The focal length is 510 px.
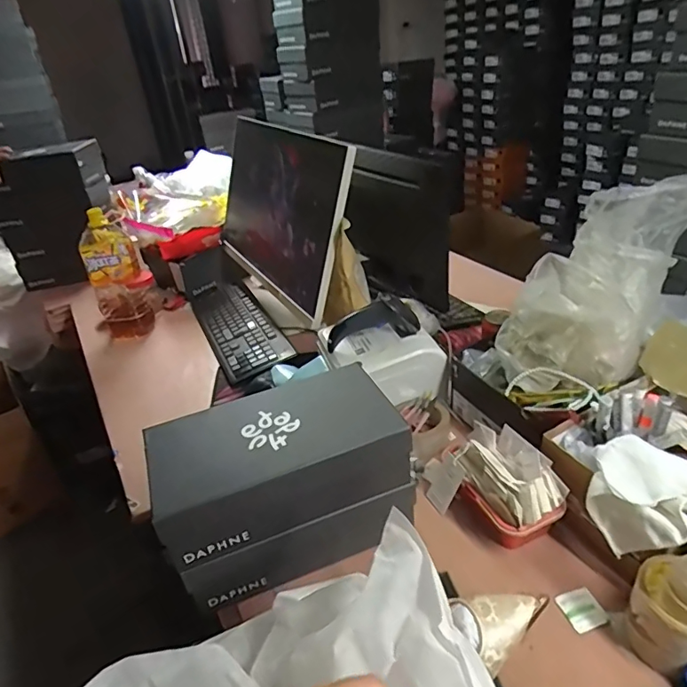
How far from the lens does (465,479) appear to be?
0.686m

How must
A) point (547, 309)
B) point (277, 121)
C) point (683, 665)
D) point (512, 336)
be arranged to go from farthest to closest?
point (277, 121), point (512, 336), point (547, 309), point (683, 665)

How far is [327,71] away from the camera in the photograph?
1.587 metres

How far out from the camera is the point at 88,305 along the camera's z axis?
1.359m

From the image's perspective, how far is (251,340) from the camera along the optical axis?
1089mm

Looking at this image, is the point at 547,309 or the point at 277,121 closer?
the point at 547,309

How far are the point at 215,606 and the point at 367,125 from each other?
5.146 ft

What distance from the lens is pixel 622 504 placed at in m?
0.582

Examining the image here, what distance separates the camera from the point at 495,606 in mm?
514

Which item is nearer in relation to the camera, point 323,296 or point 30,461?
point 323,296

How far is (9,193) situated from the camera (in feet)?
4.545

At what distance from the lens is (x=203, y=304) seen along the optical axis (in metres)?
1.298

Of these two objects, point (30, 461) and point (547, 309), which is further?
point (30, 461)

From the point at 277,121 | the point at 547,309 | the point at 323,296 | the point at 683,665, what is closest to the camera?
the point at 683,665

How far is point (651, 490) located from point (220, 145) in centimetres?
261.1

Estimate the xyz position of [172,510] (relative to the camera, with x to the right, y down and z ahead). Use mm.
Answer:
(-176, 173, 522)

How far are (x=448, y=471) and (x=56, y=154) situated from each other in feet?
4.309

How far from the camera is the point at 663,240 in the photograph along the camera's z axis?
767 millimetres

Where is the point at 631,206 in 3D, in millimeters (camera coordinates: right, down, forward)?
(434, -207, 763)

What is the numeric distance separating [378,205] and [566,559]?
0.789m

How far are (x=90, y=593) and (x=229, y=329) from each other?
1.016 m

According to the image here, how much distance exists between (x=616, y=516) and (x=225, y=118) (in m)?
2.585

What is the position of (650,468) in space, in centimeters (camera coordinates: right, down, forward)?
(33.9, 13.8, 56.0)
